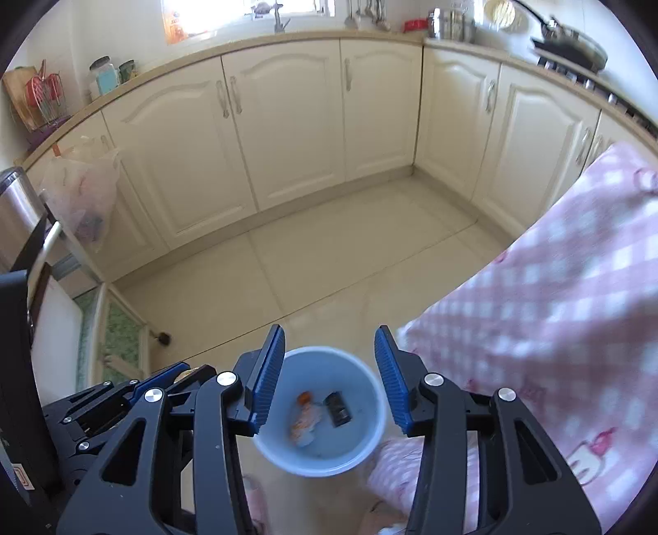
Q: What's the depth of pixel (434, 159) in this frame?
(1) 86.0 in
(2) 323.2 in
(3) 166.8 in
(4) 44.4 in
A: (4)
Q: What's the depth of pixel (405, 176) in this frame?
(1) 28.8 in
(2) 52.2 in
A: (2)
Q: What's the depth of pixel (185, 210) in this frame?
(1) 14.3 in
(2) 22.1 in
(3) 34.3 in
(4) 53.1 in
A: (3)
Q: What's the depth of pixel (361, 94) in this frame?
(1) 52.1 in
(2) 33.9 in
A: (2)
Q: What's the depth of pixel (295, 84) in this frame?
(1) 28.8 in
(2) 14.3 in
A: (1)
Q: What's the depth of pixel (242, 371) in this frame?
(1) 3.5 in
(2) 6.7 in
A: (1)
